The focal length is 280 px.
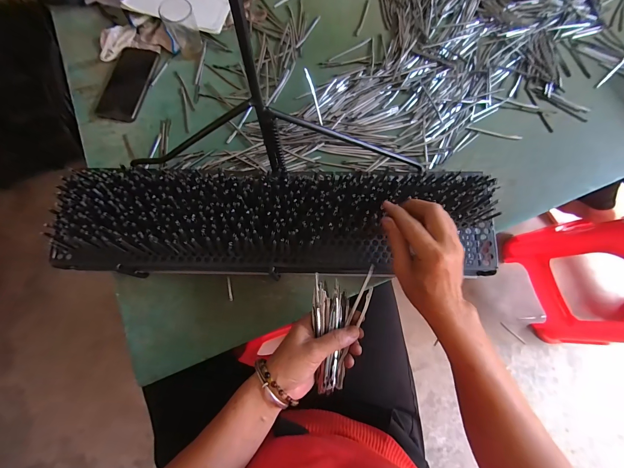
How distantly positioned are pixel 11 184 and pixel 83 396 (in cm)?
96.4

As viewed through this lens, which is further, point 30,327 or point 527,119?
point 30,327

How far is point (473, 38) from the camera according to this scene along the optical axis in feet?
1.88

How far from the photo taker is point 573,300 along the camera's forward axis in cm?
107.4

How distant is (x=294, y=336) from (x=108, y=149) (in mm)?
499

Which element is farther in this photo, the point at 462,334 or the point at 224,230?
the point at 224,230

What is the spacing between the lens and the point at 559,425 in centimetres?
96.9

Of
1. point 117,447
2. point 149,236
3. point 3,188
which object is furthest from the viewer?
point 3,188

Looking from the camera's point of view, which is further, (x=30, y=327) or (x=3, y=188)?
(x=3, y=188)

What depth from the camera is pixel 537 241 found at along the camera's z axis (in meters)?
0.96

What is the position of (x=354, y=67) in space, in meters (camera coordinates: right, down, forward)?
(0.086, -0.338, 0.562)

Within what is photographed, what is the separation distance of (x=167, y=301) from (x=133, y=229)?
0.15 m

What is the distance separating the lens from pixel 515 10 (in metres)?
0.59

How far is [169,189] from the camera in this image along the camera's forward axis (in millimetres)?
359

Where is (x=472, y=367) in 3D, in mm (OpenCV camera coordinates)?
(164, 136, 283)

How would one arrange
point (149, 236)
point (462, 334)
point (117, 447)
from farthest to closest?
point (117, 447)
point (149, 236)
point (462, 334)

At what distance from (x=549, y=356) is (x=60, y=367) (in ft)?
5.71

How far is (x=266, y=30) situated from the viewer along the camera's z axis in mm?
586

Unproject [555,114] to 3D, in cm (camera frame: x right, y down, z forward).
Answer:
(46.9, -22.9, 53.3)

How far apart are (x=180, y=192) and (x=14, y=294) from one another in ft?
4.01

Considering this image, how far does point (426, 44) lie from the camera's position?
1.876ft

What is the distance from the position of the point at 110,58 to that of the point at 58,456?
3.842ft

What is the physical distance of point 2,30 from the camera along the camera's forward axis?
30.20 inches
